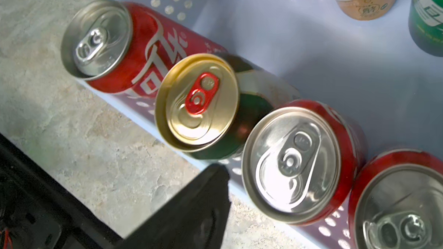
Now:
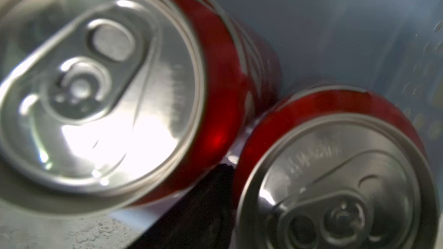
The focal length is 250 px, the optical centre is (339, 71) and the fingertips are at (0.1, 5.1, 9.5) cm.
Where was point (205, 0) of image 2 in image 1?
[337, 117]
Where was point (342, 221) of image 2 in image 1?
[412, 230]
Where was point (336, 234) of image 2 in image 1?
[409, 238]
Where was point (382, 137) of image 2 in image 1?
[431, 178]
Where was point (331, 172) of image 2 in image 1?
[402, 199]
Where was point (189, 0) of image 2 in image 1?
[333, 122]
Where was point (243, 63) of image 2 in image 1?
[353, 149]
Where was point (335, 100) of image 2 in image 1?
[400, 157]
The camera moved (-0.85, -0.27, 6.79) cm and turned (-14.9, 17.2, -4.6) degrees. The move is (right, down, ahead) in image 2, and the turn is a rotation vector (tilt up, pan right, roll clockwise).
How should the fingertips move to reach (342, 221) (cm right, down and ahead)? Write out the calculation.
Same point in image 1: (412, 230)
Lens distortion: small
Without the rotation = (412, 230) rotated by (14.9, -17.2, 4.6) degrees = (322, 148)
Disparity in y = 148 - 221 = -73 px
Pixels from centre = 148 - 71 = 77 px
Depth = (focal length * move down - pixels from centre * move ahead) / disparity = (250 * (-0.27) - 77 * 6.79) / (-73) = (-67.5 - 522.83) / (-73) = -590.33 / (-73) = 8.1 cm
Right of the camera ~ 0.1 cm
Down from the camera ~ 4.5 cm
Offset = (right, down, depth) - fingertips = (0.1, 4.5, 8.1) - (0.1, 5.1, 9.5) = (0.0, -0.6, -1.4) cm
Is that point where the fingertips would close? maybe
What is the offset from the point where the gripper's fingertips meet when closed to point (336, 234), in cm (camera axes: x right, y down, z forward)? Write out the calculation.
Same point in image 1: (409, 238)
Lens distortion: small
Without the rotation = (409, 238) rotated by (14.9, -17.2, 4.6) degrees = (319, 154)
Disparity in y = 154 - 234 = -80 px
Pixels from centre = 154 - 71 = 83 px
Depth = (focal length * move down - pixels from centre * move ahead) / disparity = (250 * (-0.27) - 83 * 6.79) / (-80) = (-67.5 - 563.57) / (-80) = -631.07 / (-80) = 7.9 cm
Right of the camera ~ -0.1 cm
Down from the camera ~ 4.8 cm
Offset = (right, down, depth) - fingertips = (-0.1, 4.8, 7.9) - (0.1, 5.1, 9.5) = (-0.2, -0.3, -1.6) cm
Is that point where the fingertips would close? yes
